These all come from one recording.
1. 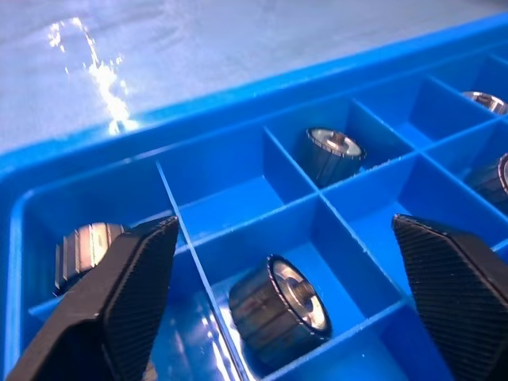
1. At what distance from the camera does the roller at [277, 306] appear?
around 11.2 centimeters
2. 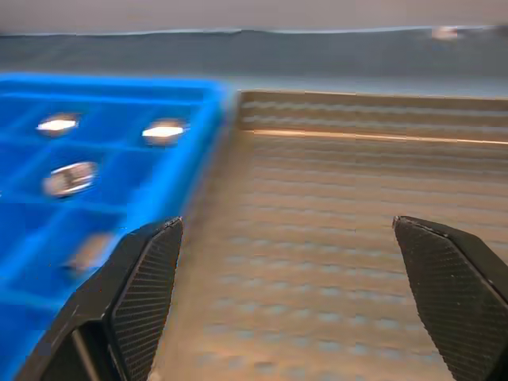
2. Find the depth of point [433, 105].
around 29.2 centimeters
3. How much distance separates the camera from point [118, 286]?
around 6.2 centimeters
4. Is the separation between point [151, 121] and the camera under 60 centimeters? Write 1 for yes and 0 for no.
1
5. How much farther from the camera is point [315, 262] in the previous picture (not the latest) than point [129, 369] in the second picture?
9.0 centimeters
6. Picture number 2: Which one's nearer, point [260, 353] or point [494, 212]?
point [260, 353]
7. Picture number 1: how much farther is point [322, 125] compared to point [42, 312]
around 7.7 centimeters
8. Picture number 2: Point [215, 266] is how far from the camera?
around 20.1 centimeters
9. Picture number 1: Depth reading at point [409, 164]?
around 15.5 centimeters
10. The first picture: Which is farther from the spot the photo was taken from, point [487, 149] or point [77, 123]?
point [77, 123]
